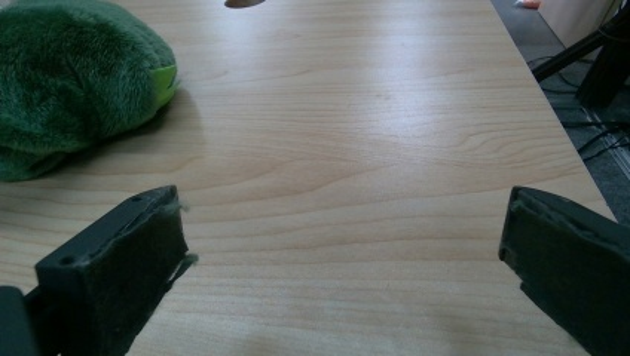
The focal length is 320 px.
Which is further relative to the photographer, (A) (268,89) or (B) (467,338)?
(A) (268,89)

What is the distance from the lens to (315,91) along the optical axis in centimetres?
22.3

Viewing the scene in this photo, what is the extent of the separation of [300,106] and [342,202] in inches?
3.38

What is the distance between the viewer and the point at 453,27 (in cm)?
27.1

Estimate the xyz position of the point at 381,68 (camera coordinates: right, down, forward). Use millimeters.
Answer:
(49, -80, 236)

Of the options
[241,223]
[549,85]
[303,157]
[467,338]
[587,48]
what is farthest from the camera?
[549,85]

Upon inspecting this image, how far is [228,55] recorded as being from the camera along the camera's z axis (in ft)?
0.903

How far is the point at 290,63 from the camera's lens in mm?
255

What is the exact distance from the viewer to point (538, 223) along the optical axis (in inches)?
2.95

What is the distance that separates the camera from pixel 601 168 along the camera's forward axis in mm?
1055

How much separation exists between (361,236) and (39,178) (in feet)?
0.618

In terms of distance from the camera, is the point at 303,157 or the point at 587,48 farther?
the point at 587,48

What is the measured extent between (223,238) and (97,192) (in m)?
0.085

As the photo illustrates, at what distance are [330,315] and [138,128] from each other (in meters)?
0.175

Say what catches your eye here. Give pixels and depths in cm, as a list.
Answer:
- green plush toy (67, 82): 16.9 cm

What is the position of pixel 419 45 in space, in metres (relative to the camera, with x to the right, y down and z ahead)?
(0.083, -0.105, 0.255)

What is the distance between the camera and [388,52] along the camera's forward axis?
0.828ft

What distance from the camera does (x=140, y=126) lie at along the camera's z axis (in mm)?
214
